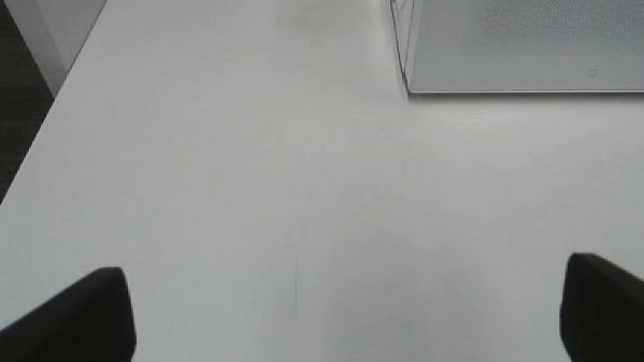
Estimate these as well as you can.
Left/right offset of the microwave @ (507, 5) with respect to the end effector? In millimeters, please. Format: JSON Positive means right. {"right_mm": 148}
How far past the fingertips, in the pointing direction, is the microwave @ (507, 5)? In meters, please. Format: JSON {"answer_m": 0.372}
